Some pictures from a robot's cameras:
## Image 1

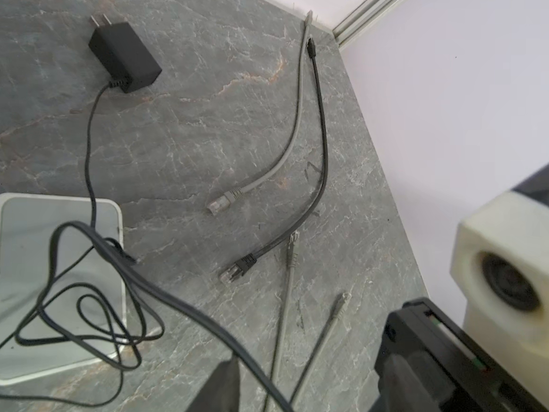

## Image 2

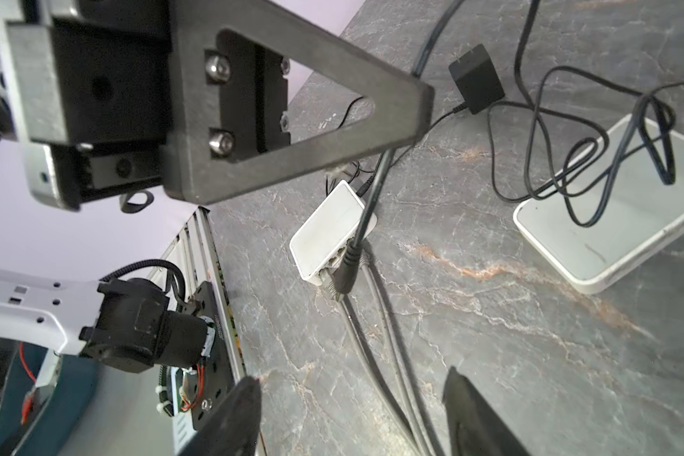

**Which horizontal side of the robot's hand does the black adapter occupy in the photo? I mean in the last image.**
Right.

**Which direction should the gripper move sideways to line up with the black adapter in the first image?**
Left.

